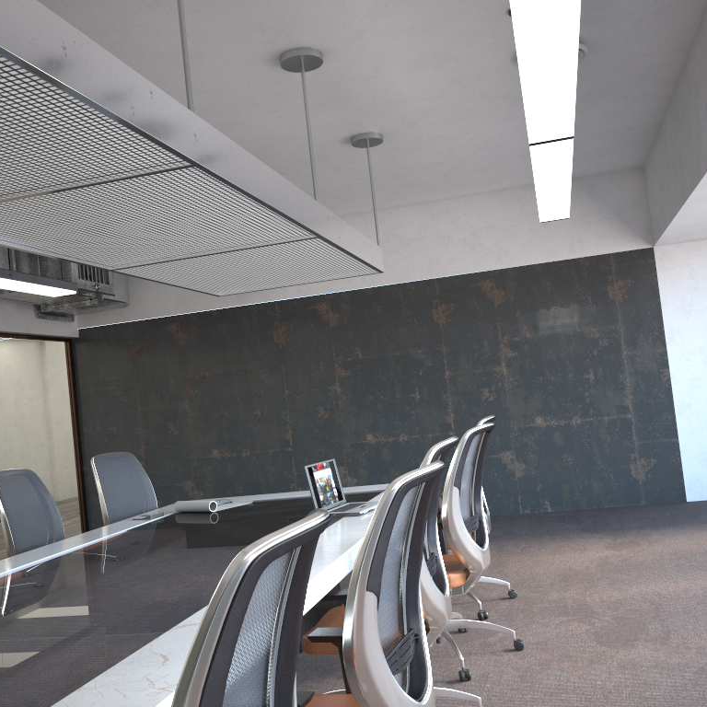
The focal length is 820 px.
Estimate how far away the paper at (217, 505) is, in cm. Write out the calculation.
Opposite edges: (173, 507), (251, 503)
Real size ~ 51.2 cm
Size in the image = sqrt((251 - 173)**2 + (507 - 503)**2) = 78 px
Depth = focal length * real size / size in the image = 820 * 51.2 / 78 = 538.3 cm
